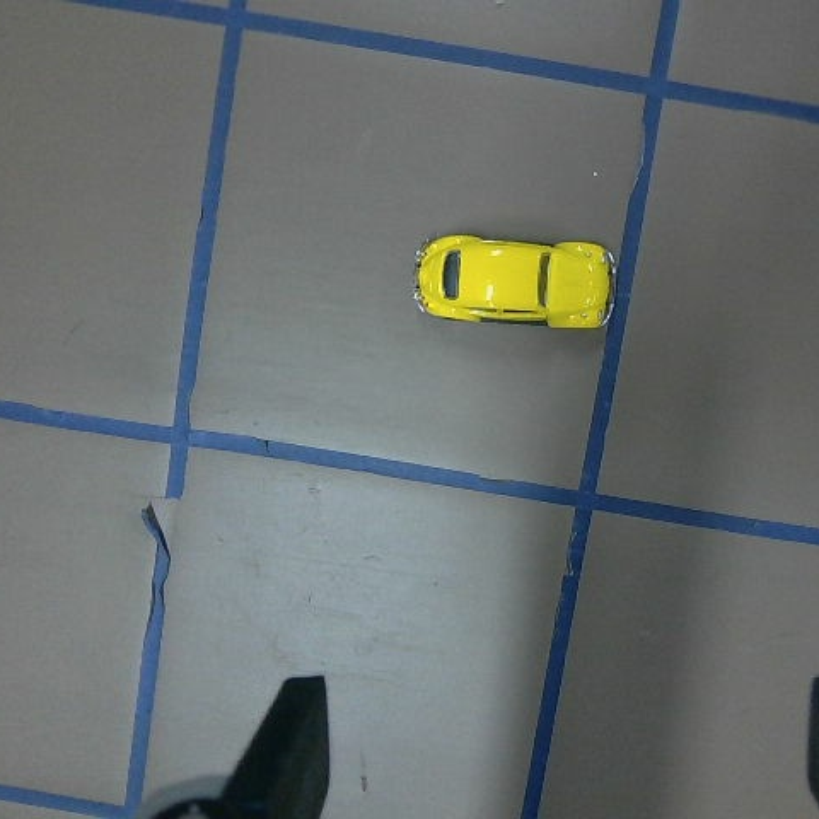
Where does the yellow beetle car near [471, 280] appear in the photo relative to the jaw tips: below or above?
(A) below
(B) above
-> (B) above
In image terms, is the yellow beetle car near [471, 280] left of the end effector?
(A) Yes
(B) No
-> (A) Yes
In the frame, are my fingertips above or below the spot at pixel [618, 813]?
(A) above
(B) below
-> (A) above
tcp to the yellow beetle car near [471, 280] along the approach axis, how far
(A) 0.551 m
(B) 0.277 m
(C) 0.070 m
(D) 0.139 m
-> (B) 0.277 m
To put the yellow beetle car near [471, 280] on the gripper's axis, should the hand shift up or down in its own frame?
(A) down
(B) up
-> (B) up
